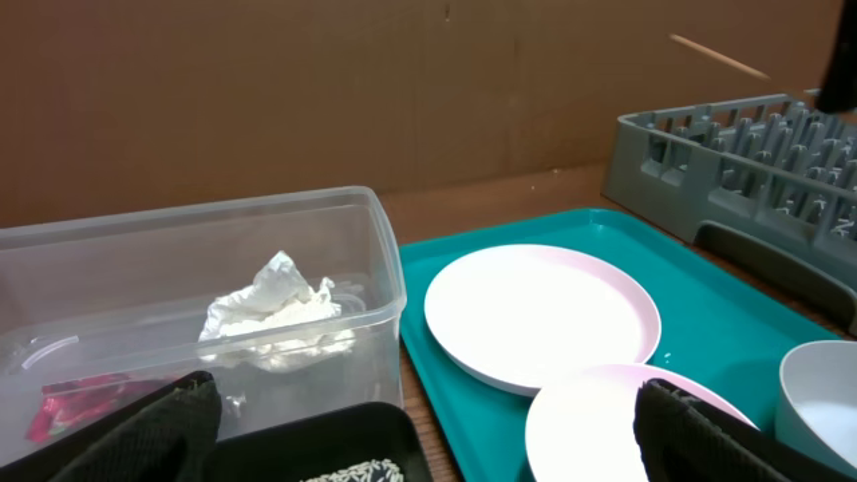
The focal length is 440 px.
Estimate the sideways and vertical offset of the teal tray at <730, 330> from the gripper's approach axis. 243 mm to the right, 145 mm down.
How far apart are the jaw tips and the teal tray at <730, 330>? Approximately 354 mm.
